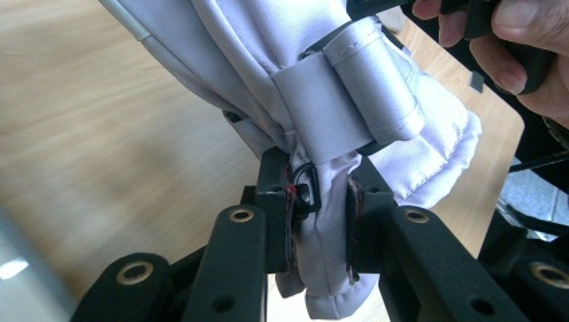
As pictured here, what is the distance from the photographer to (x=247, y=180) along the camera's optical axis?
9.73 inches

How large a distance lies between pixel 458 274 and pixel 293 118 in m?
0.053

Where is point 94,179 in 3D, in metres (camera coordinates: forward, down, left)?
(0.207, 0.013, 0.136)

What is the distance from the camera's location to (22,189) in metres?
0.190

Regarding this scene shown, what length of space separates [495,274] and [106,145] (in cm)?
24.4

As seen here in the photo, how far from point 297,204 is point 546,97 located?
18.2cm

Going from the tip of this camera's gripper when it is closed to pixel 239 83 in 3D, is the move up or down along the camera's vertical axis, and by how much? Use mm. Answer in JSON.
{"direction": "up", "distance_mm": 31}

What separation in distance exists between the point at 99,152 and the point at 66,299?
3.97 inches

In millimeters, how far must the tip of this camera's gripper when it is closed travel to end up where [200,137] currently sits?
163

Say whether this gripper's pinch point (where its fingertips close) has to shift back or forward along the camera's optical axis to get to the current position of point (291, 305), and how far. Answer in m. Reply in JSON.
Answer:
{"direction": "forward", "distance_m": 0.099}

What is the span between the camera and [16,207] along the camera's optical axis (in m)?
0.184

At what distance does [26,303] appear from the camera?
15.9 centimetres

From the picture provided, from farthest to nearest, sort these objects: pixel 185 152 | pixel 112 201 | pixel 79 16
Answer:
pixel 79 16 → pixel 185 152 → pixel 112 201

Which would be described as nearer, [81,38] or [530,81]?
[530,81]

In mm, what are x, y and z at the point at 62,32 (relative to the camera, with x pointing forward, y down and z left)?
(254, -113, 195)

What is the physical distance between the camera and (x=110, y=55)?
0.259m

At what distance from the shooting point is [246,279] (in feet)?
0.176

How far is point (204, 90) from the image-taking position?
9.3 cm

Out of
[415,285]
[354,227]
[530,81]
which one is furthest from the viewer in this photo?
[530,81]

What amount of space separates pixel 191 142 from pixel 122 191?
64 millimetres

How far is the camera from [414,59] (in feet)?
1.391

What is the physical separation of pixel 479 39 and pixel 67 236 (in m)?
0.285

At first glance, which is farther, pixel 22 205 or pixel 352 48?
pixel 22 205

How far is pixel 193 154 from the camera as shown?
242 millimetres

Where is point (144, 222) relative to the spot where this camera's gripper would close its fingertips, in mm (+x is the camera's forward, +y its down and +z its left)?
(92, 36, 109)

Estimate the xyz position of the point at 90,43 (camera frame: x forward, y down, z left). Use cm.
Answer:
(25.8, -10.5, 17.4)

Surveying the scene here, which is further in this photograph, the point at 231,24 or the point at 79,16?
the point at 79,16
